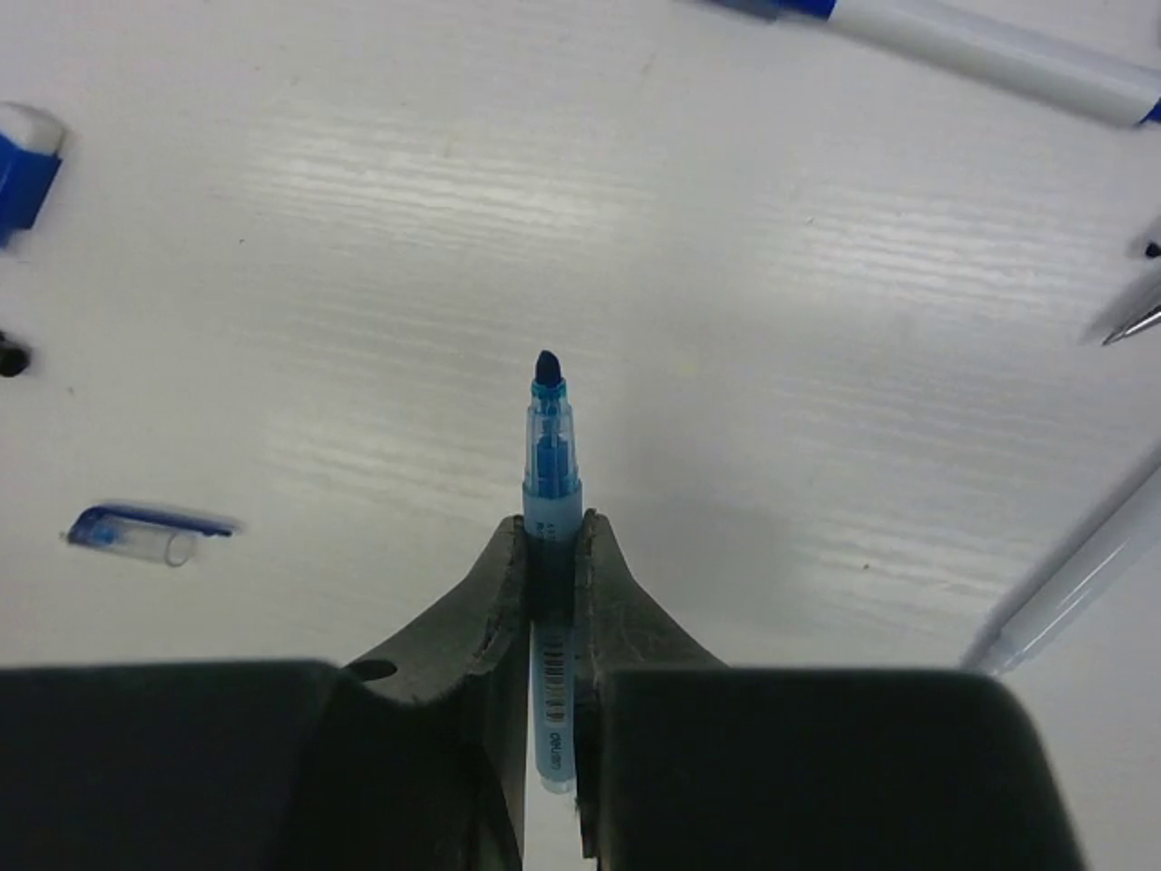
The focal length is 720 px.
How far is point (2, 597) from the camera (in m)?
0.218
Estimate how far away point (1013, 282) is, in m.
0.159
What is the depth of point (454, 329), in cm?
18.0
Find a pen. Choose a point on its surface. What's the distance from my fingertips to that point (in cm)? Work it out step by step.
Where the fingertips would meet: at (558, 533), depth ≈ 14.9 cm
Pen: at (1127, 536), depth ≈ 16.5 cm
Forward = object depth - fingertip depth = 16.5 - 14.9 = 1.6 cm
Right of the fingertips ≈ 13.2 cm
Down from the fingertips ≈ 0.3 cm
Distance = √(forward² + right² + down²) = √(1.6² + 13.2² + 0.3²) = 13.3 cm
